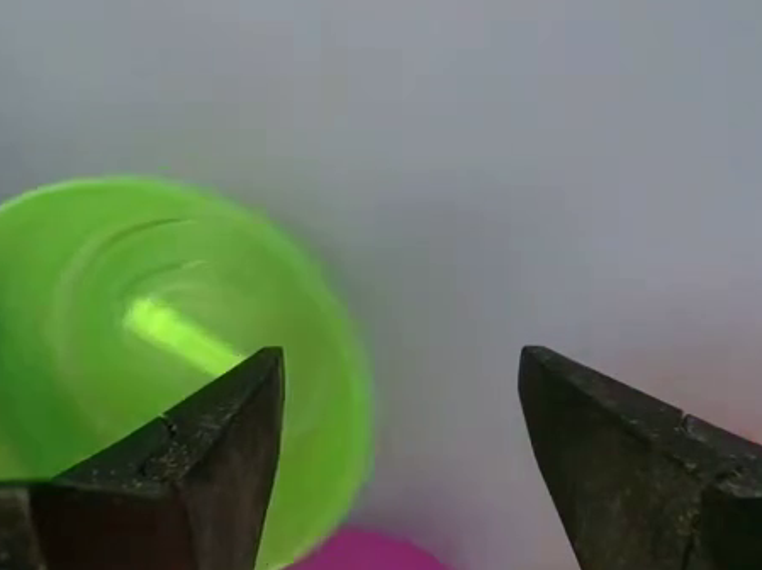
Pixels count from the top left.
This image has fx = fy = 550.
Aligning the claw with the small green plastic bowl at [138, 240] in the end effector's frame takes 8 cm to the left and 1 cm up.
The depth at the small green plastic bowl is 17 cm.
